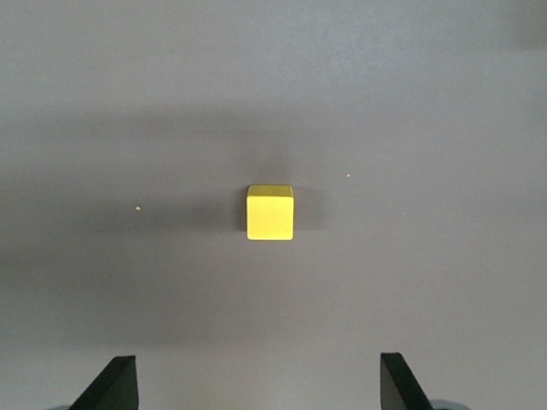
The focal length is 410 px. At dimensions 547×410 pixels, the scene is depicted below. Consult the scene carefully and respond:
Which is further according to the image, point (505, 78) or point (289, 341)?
point (289, 341)

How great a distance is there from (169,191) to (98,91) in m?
0.13

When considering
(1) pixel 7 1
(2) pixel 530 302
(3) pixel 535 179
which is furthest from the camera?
(2) pixel 530 302

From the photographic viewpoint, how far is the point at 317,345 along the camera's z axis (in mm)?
543

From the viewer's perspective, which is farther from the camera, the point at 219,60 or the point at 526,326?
the point at 526,326

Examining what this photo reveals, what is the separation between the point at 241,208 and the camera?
48.7 cm

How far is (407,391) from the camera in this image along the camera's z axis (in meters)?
0.12

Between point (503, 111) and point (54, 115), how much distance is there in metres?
0.49

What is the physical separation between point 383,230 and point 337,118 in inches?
5.73

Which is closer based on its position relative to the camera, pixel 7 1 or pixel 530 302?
pixel 7 1

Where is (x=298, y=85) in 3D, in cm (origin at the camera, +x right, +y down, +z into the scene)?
(2.6, -12.8, 44.4)

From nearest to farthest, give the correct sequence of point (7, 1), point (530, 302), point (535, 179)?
point (7, 1), point (535, 179), point (530, 302)

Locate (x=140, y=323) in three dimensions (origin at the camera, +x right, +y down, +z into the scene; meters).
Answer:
(-0.172, 0.153, 0.535)

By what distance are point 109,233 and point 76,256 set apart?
53mm

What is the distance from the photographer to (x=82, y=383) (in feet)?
1.85

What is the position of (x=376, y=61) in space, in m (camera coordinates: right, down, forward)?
(0.110, -0.153, 0.435)

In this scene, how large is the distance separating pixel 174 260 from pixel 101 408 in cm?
39.4

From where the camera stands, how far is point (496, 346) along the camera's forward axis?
1.779ft

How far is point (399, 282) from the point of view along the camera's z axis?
0.51m

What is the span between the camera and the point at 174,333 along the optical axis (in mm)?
539

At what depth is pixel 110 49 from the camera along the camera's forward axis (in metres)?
0.44

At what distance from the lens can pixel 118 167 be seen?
474mm

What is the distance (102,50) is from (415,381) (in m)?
0.44
